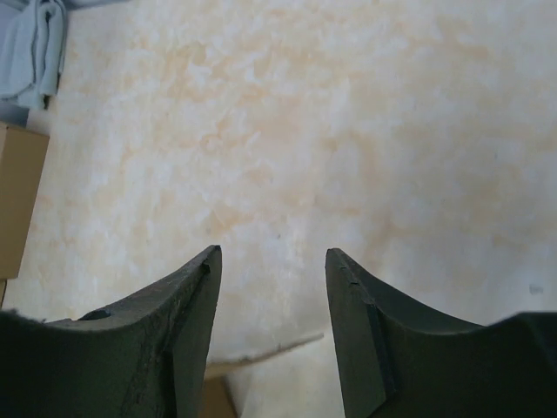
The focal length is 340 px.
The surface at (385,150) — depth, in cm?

25.0 centimeters or so.

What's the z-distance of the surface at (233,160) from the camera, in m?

0.334 meters from the camera.

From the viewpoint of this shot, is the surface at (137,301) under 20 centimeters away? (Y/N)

Y.

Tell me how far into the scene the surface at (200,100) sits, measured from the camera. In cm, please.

Depth: 37.1 centimeters.

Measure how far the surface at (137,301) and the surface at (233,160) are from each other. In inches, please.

The distance is about 10.2 inches.

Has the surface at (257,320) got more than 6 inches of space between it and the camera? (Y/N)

Y.

